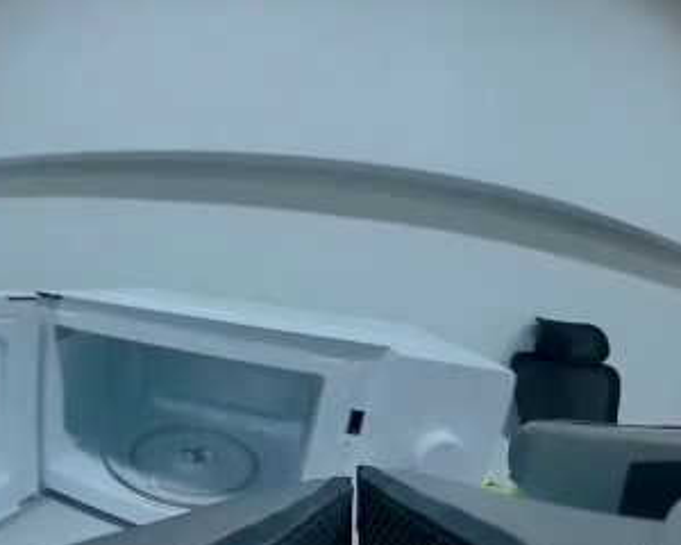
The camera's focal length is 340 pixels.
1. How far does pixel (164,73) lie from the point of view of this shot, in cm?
111.5 centimetres or so.
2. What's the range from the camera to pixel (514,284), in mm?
1460 millimetres from the camera.
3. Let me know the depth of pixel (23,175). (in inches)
It's roughly 43.8 inches from the lens.
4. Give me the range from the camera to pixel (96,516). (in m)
The camera is 0.265 metres from pixel (96,516).
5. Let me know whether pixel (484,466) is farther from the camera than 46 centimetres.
nope
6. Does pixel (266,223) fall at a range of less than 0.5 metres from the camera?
nope
